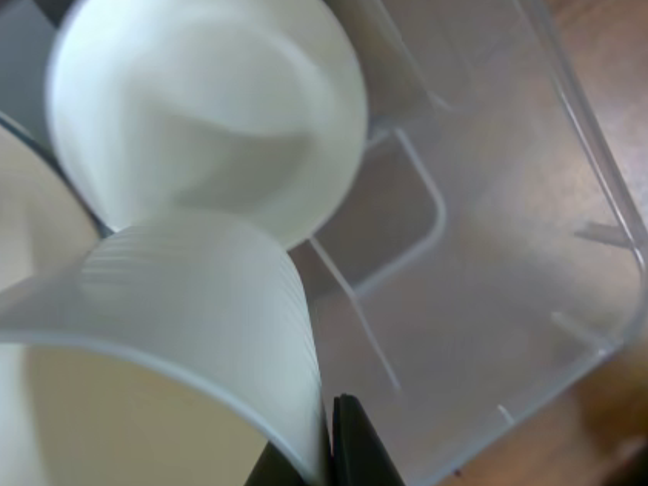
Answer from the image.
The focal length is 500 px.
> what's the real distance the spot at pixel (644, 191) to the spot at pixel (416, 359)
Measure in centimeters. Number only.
18.4
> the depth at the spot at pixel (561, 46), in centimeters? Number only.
28.6
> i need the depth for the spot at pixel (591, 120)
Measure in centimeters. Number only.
30.1
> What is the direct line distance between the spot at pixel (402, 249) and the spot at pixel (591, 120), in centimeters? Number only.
14.1
